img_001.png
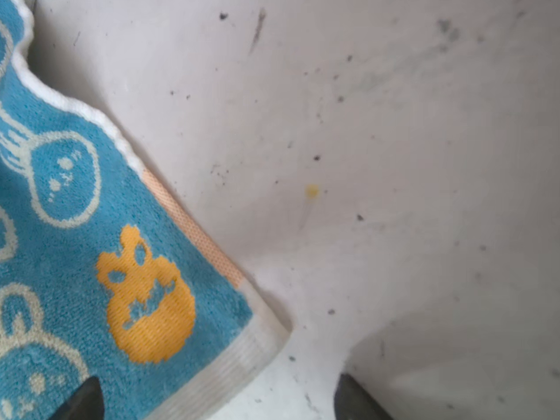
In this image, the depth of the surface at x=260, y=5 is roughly 9.5 centimetres.
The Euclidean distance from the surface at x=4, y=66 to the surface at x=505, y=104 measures 18.9 centimetres.
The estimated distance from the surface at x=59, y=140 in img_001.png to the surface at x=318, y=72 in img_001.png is 11.5 centimetres.
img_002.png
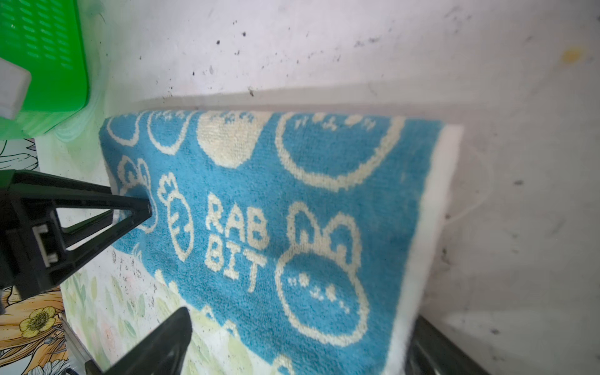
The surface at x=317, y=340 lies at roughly 10.8 centimetres from the camera.
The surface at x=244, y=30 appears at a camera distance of 12.0 centimetres.
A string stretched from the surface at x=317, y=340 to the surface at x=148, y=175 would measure 16.7 centimetres.
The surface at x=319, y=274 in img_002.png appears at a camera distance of 10.2 centimetres.
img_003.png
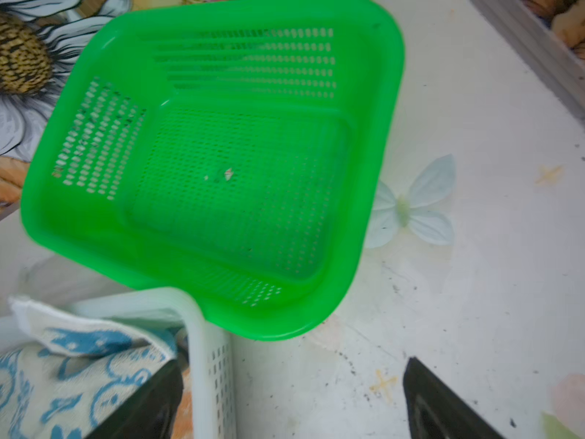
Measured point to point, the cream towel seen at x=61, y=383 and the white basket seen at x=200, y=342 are 17.7 centimetres apart.
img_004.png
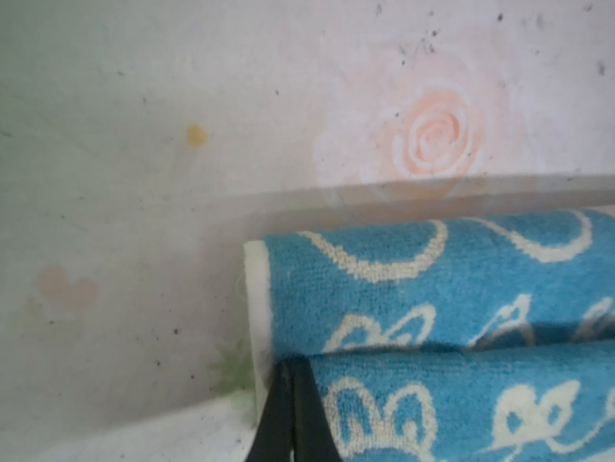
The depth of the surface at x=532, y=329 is 11.0 centimetres.
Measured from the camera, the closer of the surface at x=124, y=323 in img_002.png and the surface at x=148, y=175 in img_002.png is the surface at x=148, y=175 in img_002.png.
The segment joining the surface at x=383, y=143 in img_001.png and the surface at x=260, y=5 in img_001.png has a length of 5.4 centimetres.
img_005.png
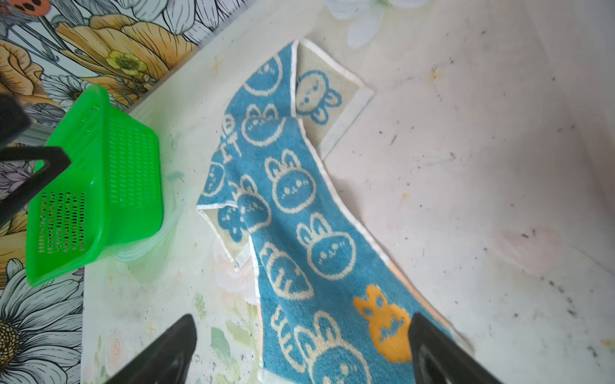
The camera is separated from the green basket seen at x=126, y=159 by 34.0 centimetres.
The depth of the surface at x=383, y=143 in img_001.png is 8.8 centimetres.
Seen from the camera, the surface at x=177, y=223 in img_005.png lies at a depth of 36.1 centimetres.
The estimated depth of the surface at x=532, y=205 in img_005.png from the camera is 15.3 centimetres.
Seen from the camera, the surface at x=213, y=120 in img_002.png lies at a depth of 11.8 centimetres.
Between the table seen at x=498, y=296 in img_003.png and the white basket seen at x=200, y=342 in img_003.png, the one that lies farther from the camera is the table.
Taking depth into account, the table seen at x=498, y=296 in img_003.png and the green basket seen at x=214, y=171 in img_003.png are 33.0 centimetres apart.
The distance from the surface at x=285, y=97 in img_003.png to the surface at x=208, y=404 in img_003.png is 30.1 centimetres.
